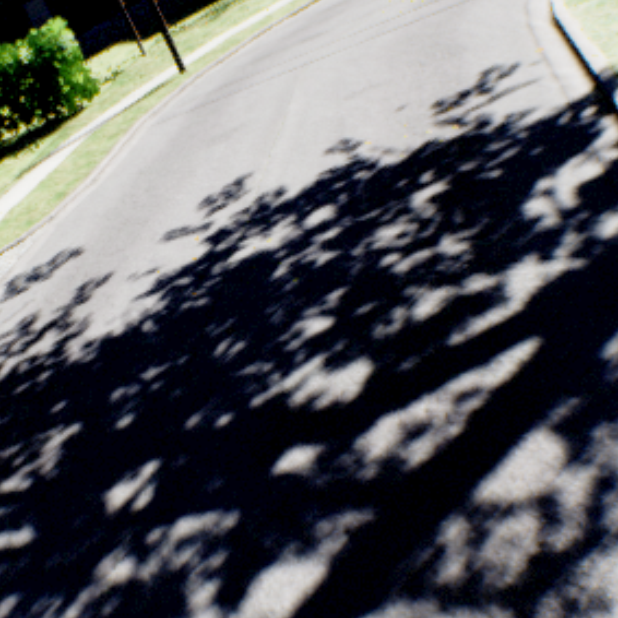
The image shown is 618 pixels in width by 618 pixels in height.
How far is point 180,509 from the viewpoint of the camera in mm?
5397

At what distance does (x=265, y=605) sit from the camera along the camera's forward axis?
4.49 m

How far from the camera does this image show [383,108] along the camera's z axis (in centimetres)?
1109

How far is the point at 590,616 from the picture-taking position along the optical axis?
394 centimetres

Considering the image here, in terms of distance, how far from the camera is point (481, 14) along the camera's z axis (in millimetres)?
13095

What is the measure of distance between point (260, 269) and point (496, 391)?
349cm

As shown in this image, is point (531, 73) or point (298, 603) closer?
point (298, 603)

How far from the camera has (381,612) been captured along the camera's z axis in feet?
13.9

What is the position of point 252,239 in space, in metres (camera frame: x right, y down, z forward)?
(-0.77, -0.90, 8.90)

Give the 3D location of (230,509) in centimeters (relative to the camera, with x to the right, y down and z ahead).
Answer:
(-62, 148, 524)

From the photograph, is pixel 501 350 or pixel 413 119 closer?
pixel 501 350

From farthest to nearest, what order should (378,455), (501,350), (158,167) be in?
1. (158,167)
2. (501,350)
3. (378,455)

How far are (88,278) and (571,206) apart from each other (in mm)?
6218

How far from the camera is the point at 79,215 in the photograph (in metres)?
12.4

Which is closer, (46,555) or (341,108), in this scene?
(46,555)

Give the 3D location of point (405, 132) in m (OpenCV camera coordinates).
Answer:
(1.24, -2.46, 9.98)

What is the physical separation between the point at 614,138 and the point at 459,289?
2688mm

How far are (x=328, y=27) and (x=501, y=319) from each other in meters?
13.1

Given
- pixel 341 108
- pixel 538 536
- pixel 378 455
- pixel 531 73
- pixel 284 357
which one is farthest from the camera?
pixel 341 108

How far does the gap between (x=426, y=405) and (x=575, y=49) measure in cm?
670

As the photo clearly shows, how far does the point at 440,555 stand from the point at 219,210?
6652 mm

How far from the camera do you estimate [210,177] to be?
37.3ft

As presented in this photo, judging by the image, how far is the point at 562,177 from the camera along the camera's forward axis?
7.55 meters
